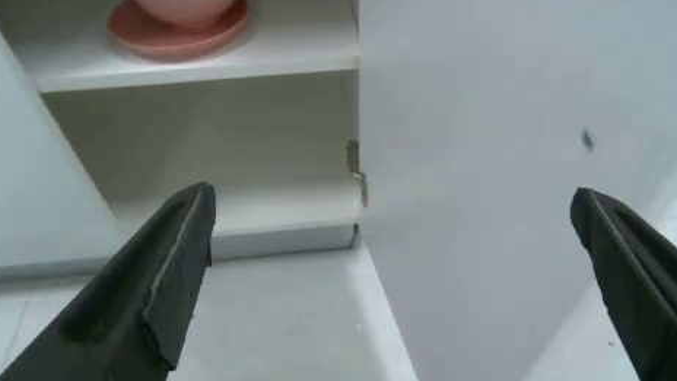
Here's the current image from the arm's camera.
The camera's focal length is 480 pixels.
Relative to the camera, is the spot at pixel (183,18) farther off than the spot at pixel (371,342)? no
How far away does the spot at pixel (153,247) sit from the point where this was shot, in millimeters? 98
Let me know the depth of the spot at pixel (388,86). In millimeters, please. 505
